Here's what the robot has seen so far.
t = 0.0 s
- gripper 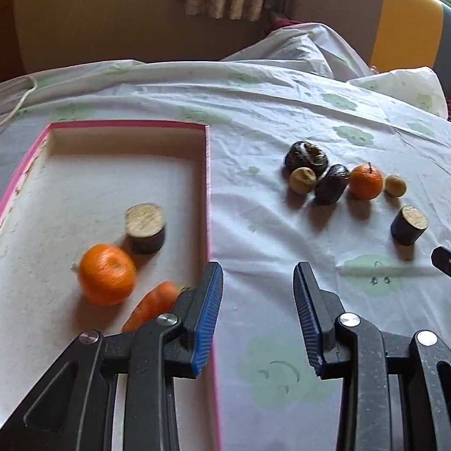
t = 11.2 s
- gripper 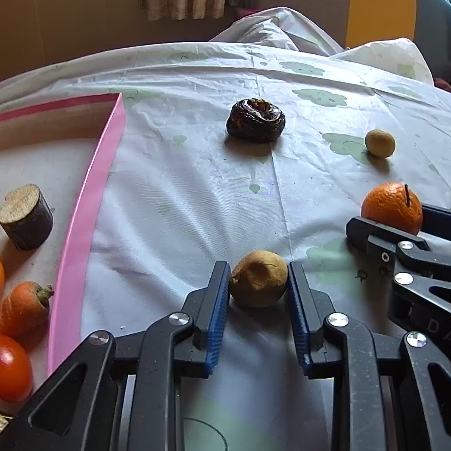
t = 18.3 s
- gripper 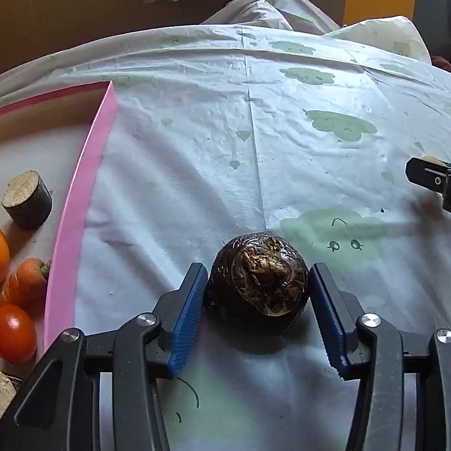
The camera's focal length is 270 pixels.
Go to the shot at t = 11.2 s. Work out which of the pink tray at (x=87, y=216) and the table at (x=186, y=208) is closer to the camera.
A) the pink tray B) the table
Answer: A)
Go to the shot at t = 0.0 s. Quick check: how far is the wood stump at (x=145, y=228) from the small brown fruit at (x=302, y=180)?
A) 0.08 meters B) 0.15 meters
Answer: B)
